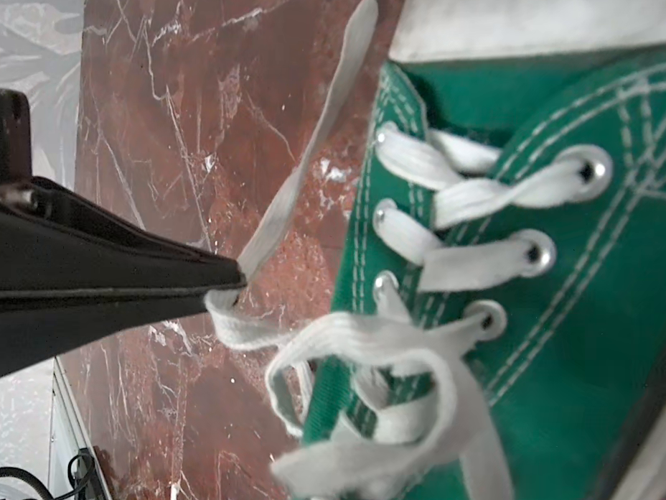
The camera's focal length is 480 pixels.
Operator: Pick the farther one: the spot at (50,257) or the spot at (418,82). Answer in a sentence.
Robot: That's the spot at (418,82).
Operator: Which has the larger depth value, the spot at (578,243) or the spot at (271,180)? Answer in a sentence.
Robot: The spot at (271,180) is further.
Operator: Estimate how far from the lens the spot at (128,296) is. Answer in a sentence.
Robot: The depth is 120 millimeters.
